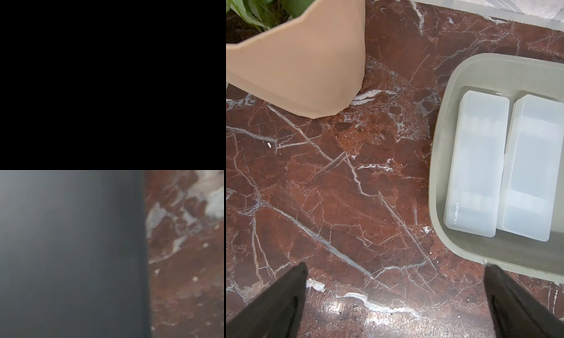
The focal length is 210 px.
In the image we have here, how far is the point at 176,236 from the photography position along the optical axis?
0.098 meters

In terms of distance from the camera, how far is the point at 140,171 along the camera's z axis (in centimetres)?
8.3

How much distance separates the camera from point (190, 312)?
4.58 inches

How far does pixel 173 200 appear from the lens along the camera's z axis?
9.1 cm

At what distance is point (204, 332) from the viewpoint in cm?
12.3

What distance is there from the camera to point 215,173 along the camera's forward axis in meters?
0.092

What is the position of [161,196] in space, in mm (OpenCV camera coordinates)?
(17, -21, 89)

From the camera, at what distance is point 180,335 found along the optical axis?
4.75 inches

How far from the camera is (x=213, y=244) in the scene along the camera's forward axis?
0.342ft

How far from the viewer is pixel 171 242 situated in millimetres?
99
